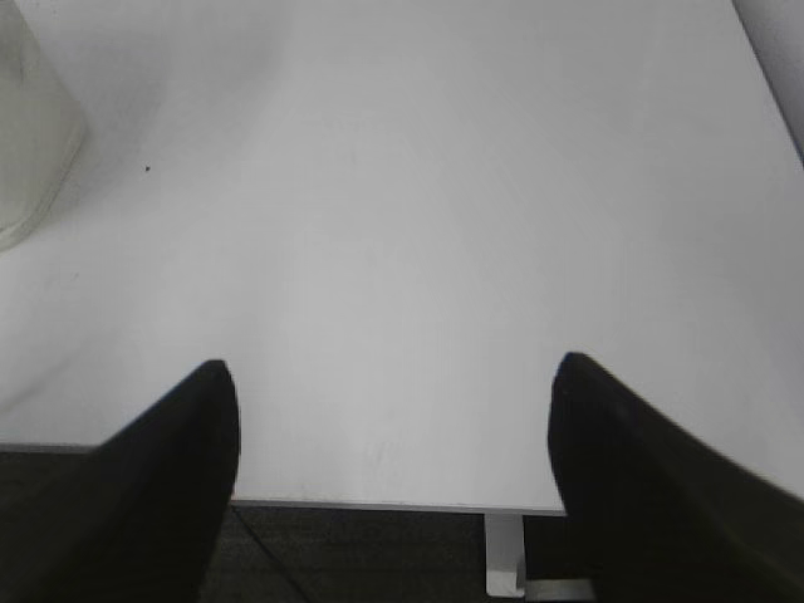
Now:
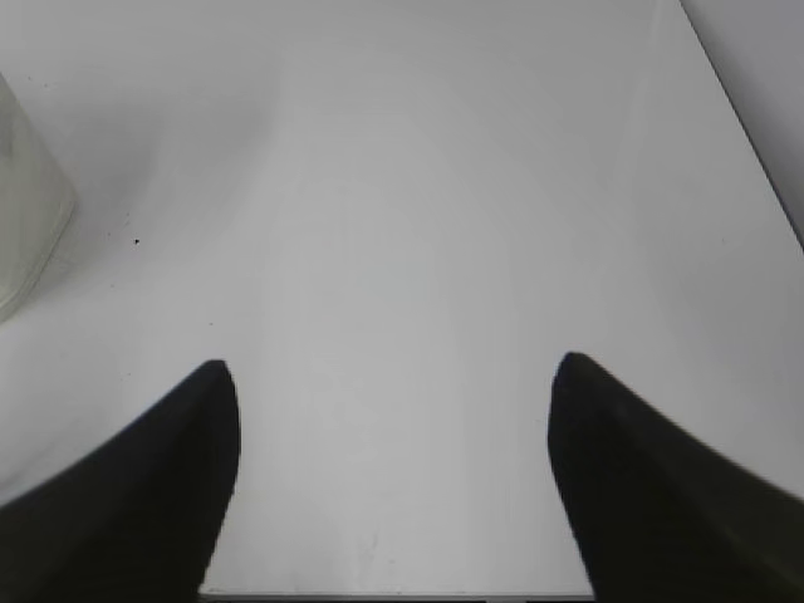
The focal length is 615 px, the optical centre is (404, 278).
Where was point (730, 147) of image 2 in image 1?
[745, 80]
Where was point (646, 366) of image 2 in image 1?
[647, 297]
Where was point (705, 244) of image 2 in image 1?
[714, 178]
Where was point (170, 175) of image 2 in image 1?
[178, 103]
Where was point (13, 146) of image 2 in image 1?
[23, 69]
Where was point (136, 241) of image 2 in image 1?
[147, 169]
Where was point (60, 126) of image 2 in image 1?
[68, 52]
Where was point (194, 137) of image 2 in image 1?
[201, 65]
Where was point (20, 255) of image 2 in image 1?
[34, 179]
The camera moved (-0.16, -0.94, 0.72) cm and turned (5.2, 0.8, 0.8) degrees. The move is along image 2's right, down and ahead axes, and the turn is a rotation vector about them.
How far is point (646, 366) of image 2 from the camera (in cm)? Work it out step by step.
Match in image 1: (647, 297)
Lens distortion: small
With the camera's turn undone = (647, 297) rotated by (-5.2, -0.8, -0.8) degrees = (639, 350)
Parallax in y = 350 - 366 = -16 px
Pixels from centre = 350 - 278 = 72 px
Depth = (focal length * move down - pixels from centre * move ahead) / parallax = (615 * (-0.94) - 72 * 0.72) / (-16) = (-578.1 - 51.84) / (-16) = -629.94 / (-16) = 39.4 cm
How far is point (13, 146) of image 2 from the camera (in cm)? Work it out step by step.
Match in image 1: (23, 69)
Lens distortion: small
With the camera's turn undone = (23, 69) rotated by (-5.2, -0.8, -0.8) degrees = (19, 133)
Parallax in y = 133 - 146 = -13 px
Pixels from centre = 133 - 278 = -145 px
Depth = (focal length * move down - pixels from centre * move ahead) / parallax = (615 * (-0.94) - (-145) * 0.72) / (-13) = (-578.1 - (-104.4)) / (-13) = -473.7 / (-13) = 36.4 cm
